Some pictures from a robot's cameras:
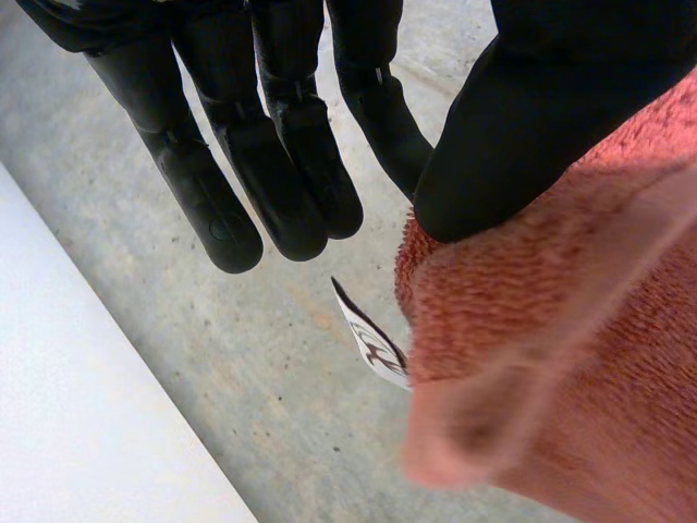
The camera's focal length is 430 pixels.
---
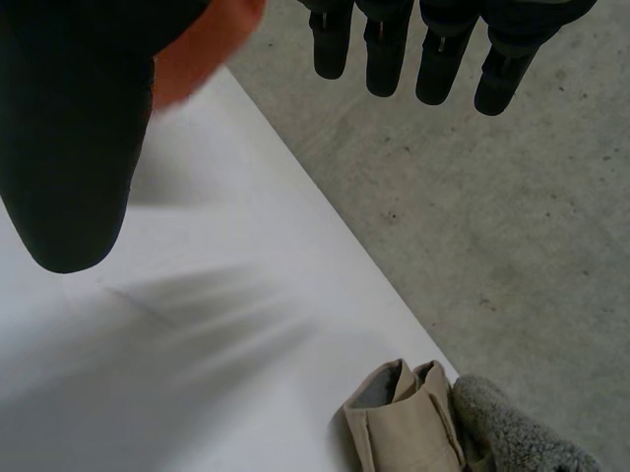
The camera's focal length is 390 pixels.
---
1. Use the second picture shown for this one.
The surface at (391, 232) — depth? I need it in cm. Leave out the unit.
68.1
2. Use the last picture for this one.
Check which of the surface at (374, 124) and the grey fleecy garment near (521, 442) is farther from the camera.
surface at (374, 124)
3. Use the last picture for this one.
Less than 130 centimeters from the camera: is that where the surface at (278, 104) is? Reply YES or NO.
YES.
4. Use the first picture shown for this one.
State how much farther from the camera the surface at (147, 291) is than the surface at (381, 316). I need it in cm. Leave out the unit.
8.5
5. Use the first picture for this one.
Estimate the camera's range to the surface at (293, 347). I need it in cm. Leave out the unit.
54.0
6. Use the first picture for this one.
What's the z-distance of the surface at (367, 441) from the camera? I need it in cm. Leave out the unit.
49.0
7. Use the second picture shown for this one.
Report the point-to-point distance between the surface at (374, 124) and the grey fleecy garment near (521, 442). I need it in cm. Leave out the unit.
56.6
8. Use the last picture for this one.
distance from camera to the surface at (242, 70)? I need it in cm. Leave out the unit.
79.8
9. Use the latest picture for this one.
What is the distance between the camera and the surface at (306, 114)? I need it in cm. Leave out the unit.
74.2
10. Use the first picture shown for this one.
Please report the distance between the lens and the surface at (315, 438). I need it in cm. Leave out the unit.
50.5
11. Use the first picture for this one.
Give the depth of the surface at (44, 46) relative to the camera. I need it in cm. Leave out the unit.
81.9
